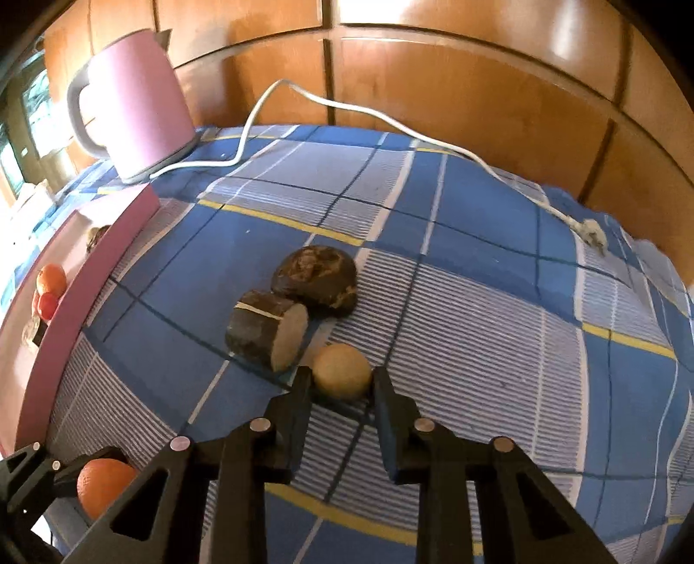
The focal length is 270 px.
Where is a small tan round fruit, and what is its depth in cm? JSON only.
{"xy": [341, 368], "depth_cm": 11.0}
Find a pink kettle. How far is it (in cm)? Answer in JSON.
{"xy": [167, 138], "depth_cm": 26.4}
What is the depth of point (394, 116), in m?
0.29
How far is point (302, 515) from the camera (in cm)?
8.8
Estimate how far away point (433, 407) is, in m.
0.12
